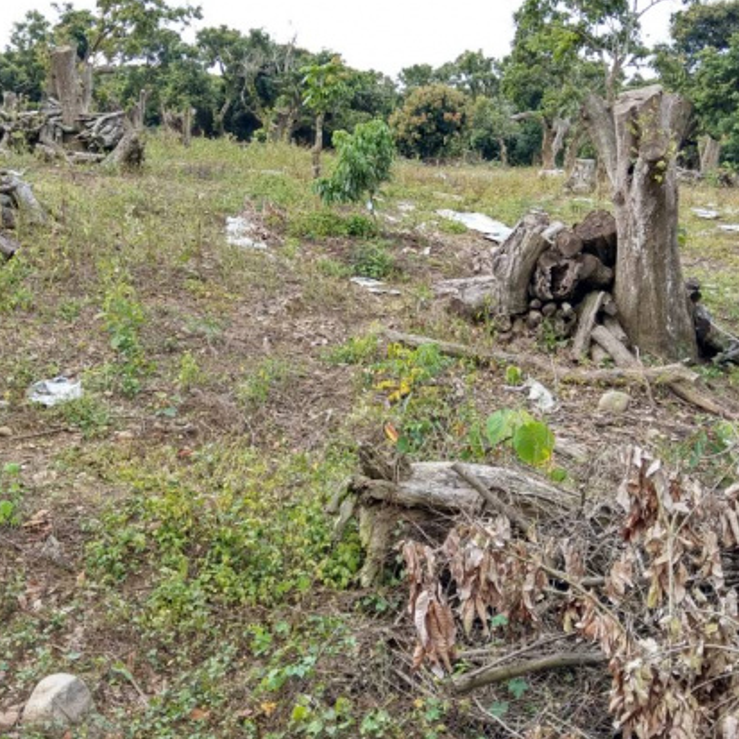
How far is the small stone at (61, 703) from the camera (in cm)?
293.9
